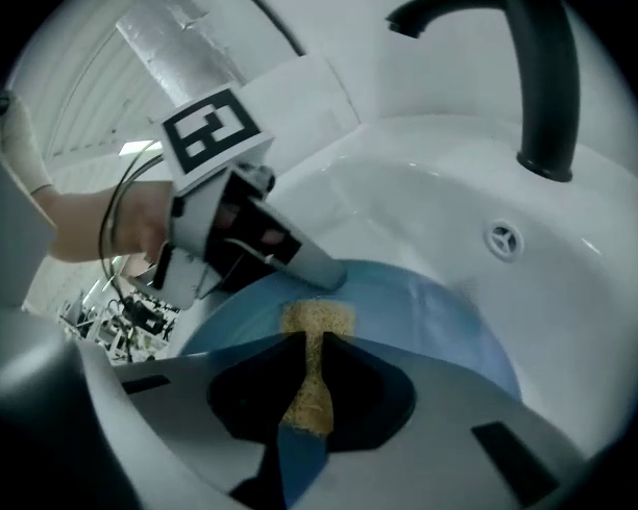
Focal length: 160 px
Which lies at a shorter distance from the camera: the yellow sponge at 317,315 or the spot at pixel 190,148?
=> The spot at pixel 190,148
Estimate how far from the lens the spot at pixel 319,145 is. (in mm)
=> Around 342 mm
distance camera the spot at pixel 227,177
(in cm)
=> Around 7.4 cm
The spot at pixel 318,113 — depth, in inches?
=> Around 12.0 in
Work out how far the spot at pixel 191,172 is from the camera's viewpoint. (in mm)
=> Around 65 mm
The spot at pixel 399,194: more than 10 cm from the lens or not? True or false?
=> True
